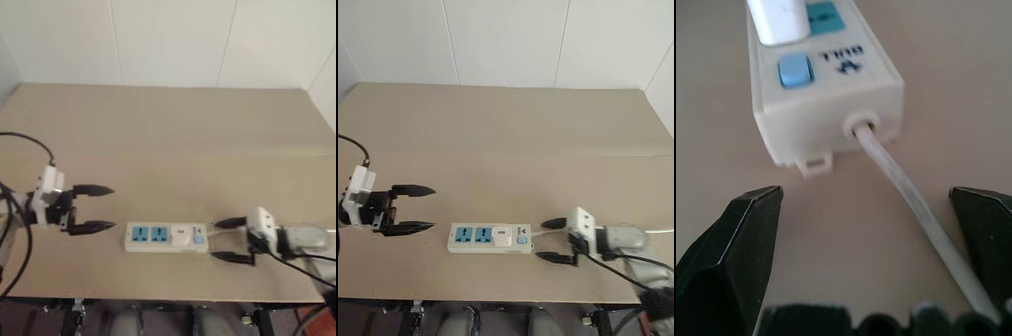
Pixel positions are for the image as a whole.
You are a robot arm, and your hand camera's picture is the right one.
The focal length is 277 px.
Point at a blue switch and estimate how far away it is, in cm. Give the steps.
Position in the image: (795, 70)
Edges: (779, 73), (810, 67)
Span in pixels = sqrt((810 - 779)^2 + (73 - 67)^2) = 32 px
Physical span: about 1.3 cm
Distance from the camera = focal length * physical span / span in pixels = 277 * 1.3 / 32 = 11.3 cm
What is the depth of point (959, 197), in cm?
9.3
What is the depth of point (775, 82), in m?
0.104
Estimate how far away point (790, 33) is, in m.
0.120
